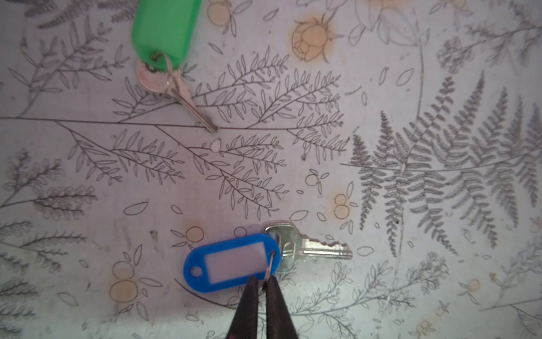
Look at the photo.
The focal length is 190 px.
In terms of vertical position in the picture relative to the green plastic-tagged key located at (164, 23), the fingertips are further down.
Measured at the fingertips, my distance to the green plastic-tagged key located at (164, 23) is 12.2 cm.
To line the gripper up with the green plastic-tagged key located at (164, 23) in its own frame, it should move 4.1 cm to the left and 10.7 cm up.
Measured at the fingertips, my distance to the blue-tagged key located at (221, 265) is 2.3 cm.
